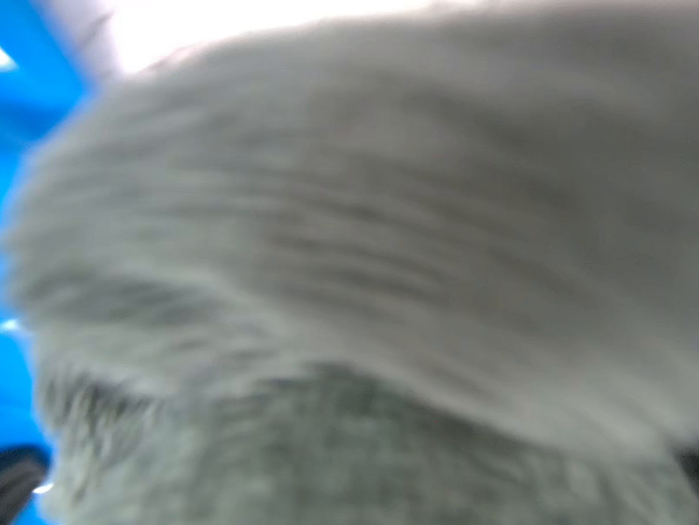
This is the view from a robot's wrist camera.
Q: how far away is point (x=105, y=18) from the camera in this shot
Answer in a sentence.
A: Point (x=105, y=18) sits about 3.3 inches away.
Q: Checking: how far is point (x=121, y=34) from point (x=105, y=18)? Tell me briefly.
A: Straight line: 0.2 inches.
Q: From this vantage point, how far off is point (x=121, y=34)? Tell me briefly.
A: 3.3 inches, roughly.
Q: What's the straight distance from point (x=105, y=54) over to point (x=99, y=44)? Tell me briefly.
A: About 0.1 inches apart.
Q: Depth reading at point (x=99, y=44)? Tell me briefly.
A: Looks like 3.4 inches.
